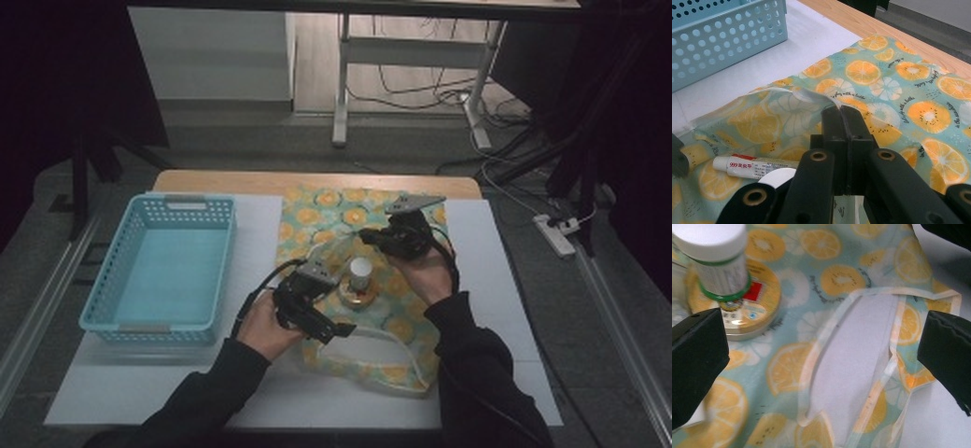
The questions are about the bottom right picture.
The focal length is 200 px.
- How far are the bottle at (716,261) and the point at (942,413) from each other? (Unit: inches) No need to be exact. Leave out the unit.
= 8
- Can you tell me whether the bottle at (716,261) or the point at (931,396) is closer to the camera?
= bottle at (716,261)
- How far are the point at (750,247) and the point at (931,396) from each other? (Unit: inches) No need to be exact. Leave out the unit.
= 9
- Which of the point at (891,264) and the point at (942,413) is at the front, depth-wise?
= point at (942,413)
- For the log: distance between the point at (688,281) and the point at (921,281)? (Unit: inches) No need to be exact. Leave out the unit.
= 9
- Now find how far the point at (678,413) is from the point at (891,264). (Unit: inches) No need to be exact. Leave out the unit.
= 9
